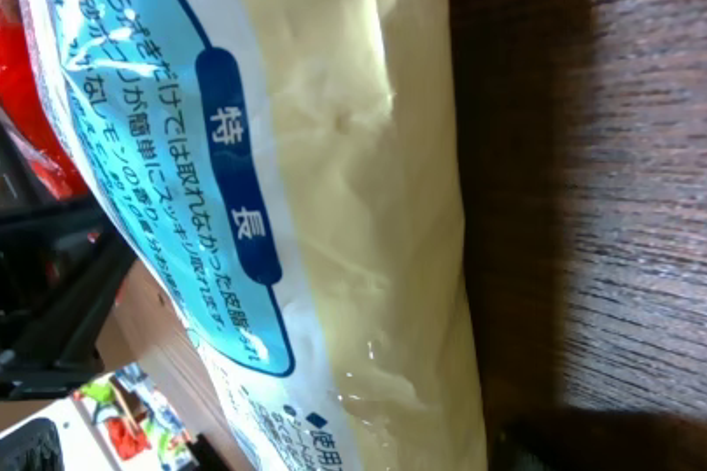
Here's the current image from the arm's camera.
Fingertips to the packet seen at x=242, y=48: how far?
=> About 6.6 centimetres.
